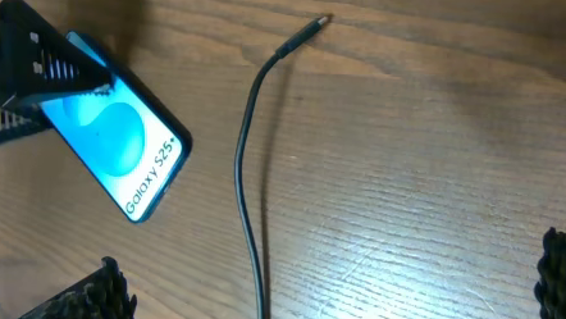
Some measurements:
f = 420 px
What's the distance to the spot at 266,0 from the camera position (centimetres)?
Answer:
approximately 26.3 cm
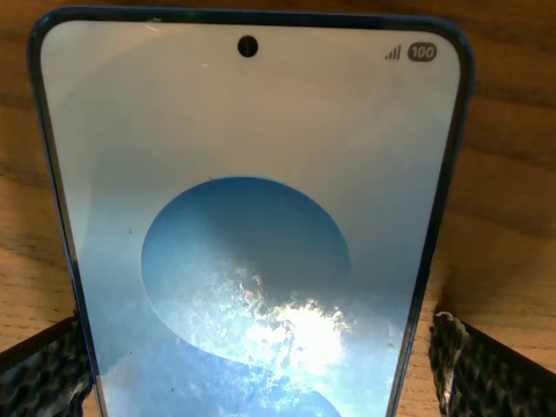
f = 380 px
What's the distance to the spot at 280,26 from the camera position (centimetres)?
Answer:
approximately 6.5 cm
